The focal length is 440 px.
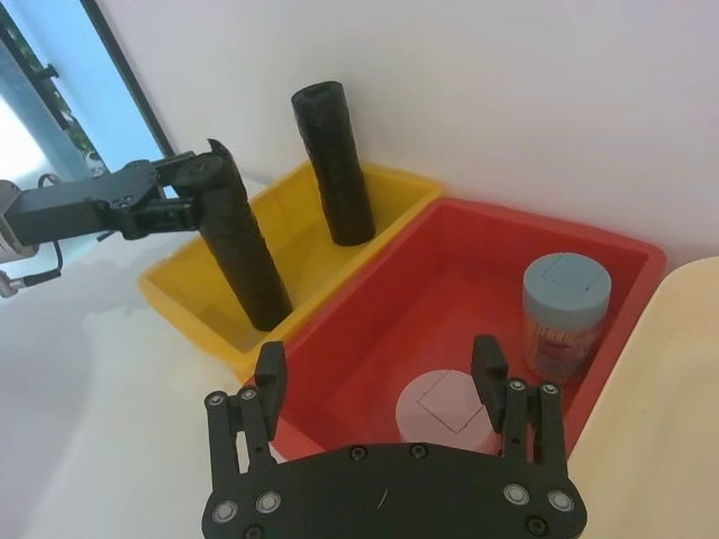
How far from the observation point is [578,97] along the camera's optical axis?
11.23 inches

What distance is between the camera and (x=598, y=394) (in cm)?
21.8

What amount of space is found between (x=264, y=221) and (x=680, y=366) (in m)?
0.375

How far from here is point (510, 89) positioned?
31.2 centimetres

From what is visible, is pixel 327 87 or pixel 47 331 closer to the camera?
pixel 327 87

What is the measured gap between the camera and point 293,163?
1.797 ft

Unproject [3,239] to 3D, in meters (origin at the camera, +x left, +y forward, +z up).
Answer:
(0.242, 0.296, 0.020)

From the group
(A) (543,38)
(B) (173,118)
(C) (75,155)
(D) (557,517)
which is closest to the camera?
(D) (557,517)

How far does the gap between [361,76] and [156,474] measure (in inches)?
14.45

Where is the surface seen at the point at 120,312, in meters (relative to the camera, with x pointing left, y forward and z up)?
(0.258, 0.471, -0.047)

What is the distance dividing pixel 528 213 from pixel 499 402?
232 millimetres

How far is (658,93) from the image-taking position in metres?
0.253

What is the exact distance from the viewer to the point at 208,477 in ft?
1.037

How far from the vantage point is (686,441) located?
25.9cm

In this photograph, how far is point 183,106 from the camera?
665 millimetres

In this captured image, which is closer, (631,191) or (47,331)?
(631,191)

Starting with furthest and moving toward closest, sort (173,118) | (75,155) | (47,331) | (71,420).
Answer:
(75,155), (173,118), (47,331), (71,420)

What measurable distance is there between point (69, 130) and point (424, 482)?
1.738 meters

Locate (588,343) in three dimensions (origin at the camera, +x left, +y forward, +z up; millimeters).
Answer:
(-136, 264, -45)

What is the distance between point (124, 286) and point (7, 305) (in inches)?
6.43

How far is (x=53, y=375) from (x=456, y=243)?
0.409 m

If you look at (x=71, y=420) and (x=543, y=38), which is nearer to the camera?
(x=543, y=38)

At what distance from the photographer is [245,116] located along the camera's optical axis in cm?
56.3
